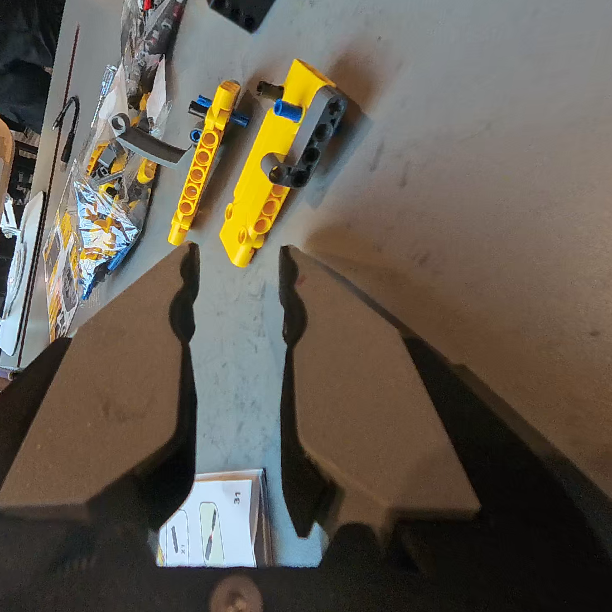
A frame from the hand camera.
Depth ordering question: point column 10, row 6 in front of point column 490, row 490 relative to the camera? (yes/no) -> no
Need to know if point column 299, row 0 is further from the camera than point column 424, row 552. (yes/no) -> yes
depth of point column 196, row 516
Say it as you would aloud. -> seventeen centimetres
What is the distance between the camera and point column 610, row 257? Say it as you would aloud. -> nine centimetres
Checking: how far is point column 251, row 555 from my camera right now? Say it as you would aloud. -> fifteen centimetres
How far are point column 424, row 552 and point column 299, row 0 from each other? Say it as you would aloud. -> twenty centimetres
Calculate the distance from point column 10, row 6 to point column 251, row 555. Say it as you would aloud. -> one hundred eleven centimetres
